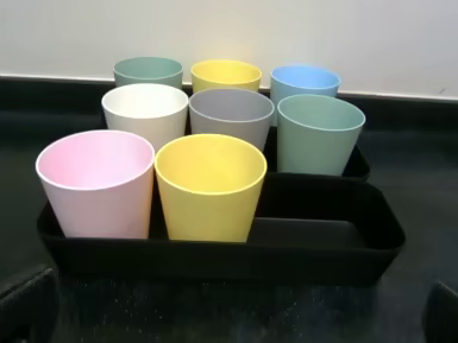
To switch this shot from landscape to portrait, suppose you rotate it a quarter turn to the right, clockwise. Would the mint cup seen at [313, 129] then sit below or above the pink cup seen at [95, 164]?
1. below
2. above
1

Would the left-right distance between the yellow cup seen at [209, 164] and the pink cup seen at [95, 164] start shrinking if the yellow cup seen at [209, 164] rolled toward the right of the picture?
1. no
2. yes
1

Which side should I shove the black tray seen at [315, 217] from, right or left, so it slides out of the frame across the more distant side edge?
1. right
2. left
1

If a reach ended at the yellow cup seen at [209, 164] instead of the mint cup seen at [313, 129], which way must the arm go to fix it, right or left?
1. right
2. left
1

